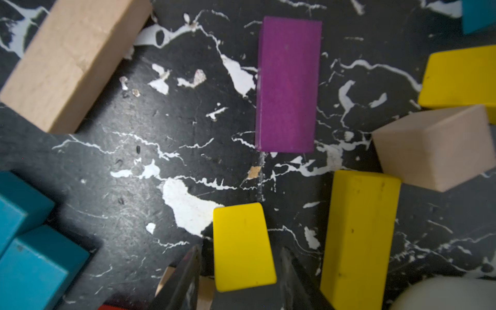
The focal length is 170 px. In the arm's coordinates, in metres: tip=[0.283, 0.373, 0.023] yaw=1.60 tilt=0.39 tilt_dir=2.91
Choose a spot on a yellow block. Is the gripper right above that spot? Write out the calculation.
Yellow block: pixel (243, 233)
Going straight down, the gripper lands at: (241, 256)
Gap right in the image ~ -0.001 m
Gap up in the image ~ 0.015 m
Image right, in the arm's axes = (cos(yaw), sin(yaw)) = (cos(1.60), sin(1.60)) = (-0.029, 1.000)
Image up, in the arm's axes = (-sin(yaw), cos(yaw)) = (-1.000, -0.029)
Move = gap right * image right + gap up * image up = -0.001 * (-0.029, 1.000) + 0.015 * (-1.000, -0.029) = (-0.015, -0.001) m
New position = tip + move = (0.283, 0.373) + (-0.015, -0.001) = (0.268, 0.372) m
Length of the move = sqrt((-0.015)**2 + (-0.001)**2) = 0.015 m
Lined up (within 0.02 m)? 0.015 < 0.02, so yes
